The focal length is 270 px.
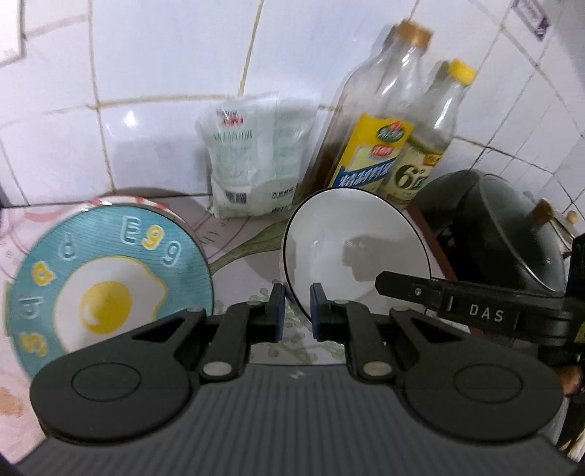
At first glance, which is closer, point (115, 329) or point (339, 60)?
point (115, 329)

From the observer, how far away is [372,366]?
0.06 meters

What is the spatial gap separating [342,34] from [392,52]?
0.176 feet

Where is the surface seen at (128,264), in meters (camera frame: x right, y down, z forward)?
(-0.162, 0.034, 0.227)

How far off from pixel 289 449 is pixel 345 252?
0.18 metres

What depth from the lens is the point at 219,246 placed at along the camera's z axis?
0.30 m

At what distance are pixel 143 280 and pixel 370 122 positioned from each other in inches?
10.35

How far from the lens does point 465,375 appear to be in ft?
0.17

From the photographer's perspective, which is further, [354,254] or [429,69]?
[429,69]

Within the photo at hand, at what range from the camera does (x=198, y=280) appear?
21.7 cm

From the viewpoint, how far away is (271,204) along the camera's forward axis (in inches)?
12.35

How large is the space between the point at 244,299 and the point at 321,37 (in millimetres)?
271

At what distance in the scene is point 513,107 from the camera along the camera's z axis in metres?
0.35

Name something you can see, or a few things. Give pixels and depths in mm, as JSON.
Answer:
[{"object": "soft white packet", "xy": [252, 154], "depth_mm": 267}]

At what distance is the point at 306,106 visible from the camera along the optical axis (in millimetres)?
262

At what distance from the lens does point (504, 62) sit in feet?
0.87

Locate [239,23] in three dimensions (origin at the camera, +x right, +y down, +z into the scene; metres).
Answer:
(-0.050, -0.183, 0.189)
